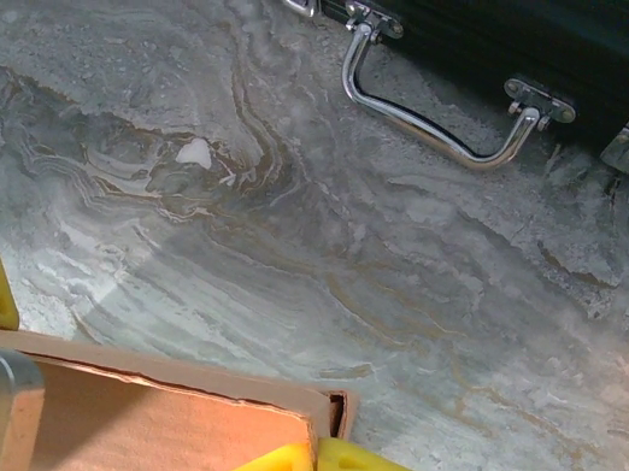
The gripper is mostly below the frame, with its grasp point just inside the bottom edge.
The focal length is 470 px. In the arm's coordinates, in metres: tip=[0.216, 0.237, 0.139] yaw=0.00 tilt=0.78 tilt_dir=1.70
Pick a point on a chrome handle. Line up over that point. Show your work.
Chrome handle: pixel (427, 124)
Where the gripper would land: (352, 458)
Gap right in the picture ≈ 0.047 m
Gap up in the picture ≈ 0.162 m
Picture right, in the arm's axes = (cos(yaw), sin(yaw)) = (cos(0.00), sin(0.00)) = (1.000, 0.000)
Picture up, in the arm's axes = (-sin(yaw), cos(yaw)) = (0.000, 1.000)
Move = gap right · picture right + gap up · picture up = 0.047 · (1.000, 0.000) + 0.162 · (0.000, 1.000) = (0.047, 0.162) m
Target = tip + move = (0.216, 0.237) + (0.047, 0.162) = (0.263, 0.399) m
Length of the move = √(0.047² + 0.162²) = 0.169 m
Lined up to begin with (within 0.02 m)? 0.169 ≥ 0.02, so no
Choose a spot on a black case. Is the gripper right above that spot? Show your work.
Black case: pixel (550, 36)
Where the gripper would land: (352, 458)
Gap right in the picture ≈ 0.094 m
Gap up in the picture ≈ 0.165 m
Picture right, in the arm's axes = (cos(yaw), sin(yaw)) = (cos(0.00), sin(0.00)) = (1.000, 0.000)
Picture up, in the arm's axes = (-sin(yaw), cos(yaw)) = (0.000, 1.000)
Move = gap right · picture right + gap up · picture up = 0.094 · (1.000, 0.000) + 0.165 · (0.000, 1.000) = (0.094, 0.165) m
Target = tip + move = (0.216, 0.237) + (0.094, 0.165) = (0.310, 0.402) m
Length of the move = √(0.094² + 0.165²) = 0.190 m
Lined up (within 0.02 m)? 0.190 ≥ 0.02, so no
